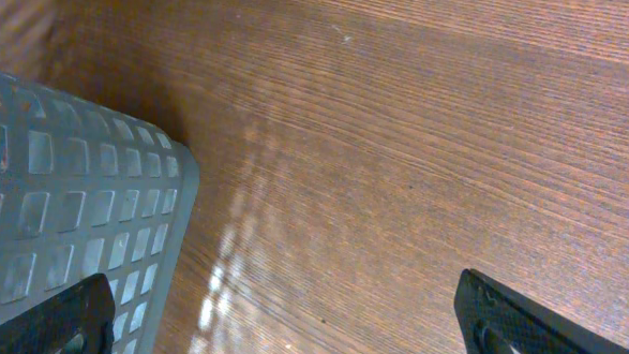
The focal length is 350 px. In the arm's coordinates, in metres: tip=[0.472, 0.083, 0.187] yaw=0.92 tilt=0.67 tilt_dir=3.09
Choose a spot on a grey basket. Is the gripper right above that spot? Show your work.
Grey basket: at (40, 221)
Going straight down, the gripper lands at: (386, 231)
Error right in the image ≈ -0.159 m
Error up in the image ≈ 0.011 m
Image right, in the arm's axes = (cos(yaw), sin(yaw)) = (cos(0.92), sin(0.92)) = (0.606, 0.796)
Image up, in the arm's axes = (-sin(yaw), cos(yaw)) = (-0.796, 0.606)
Move = error right · image right + error up · image up = -0.159 · (0.606, 0.796) + 0.011 · (-0.796, 0.606) = (-0.105, -0.120) m
Target = tip + move = (0.472, 0.083) + (-0.105, -0.120) = (0.367, -0.037) m
Distance to move = √((-0.105)² + (-0.120)²) = 0.159 m
Lined up (within 0.02 m)? 0.159 ≥ 0.02, so no
